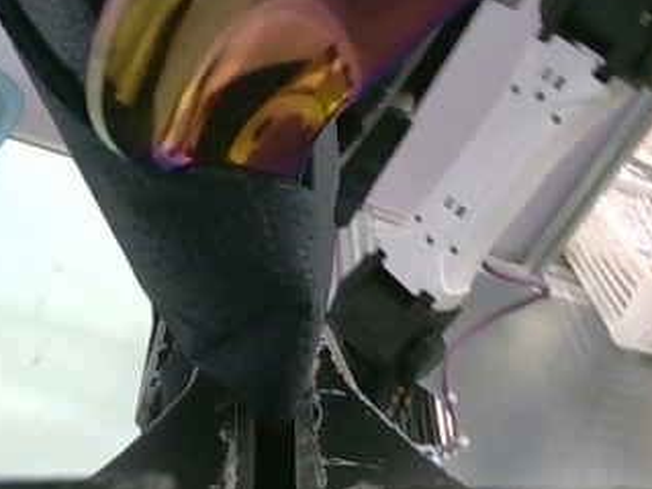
**Question:** Relative to the camera, is the surface at x=348, y=393 farther off than the surface at x=532, y=154?
1) No 2) Yes
**Answer:** 1)

**Question:** Measure how far the surface at x=82, y=56 and the surface at x=532, y=154 are from each other.
1) 94 centimeters 2) 67 centimeters 3) 47 centimeters
**Answer:** 3)

**Question:** I need to know if the surface at x=82, y=56 is closer than 4 centimeters to the camera.
1) No 2) Yes
**Answer:** 1)

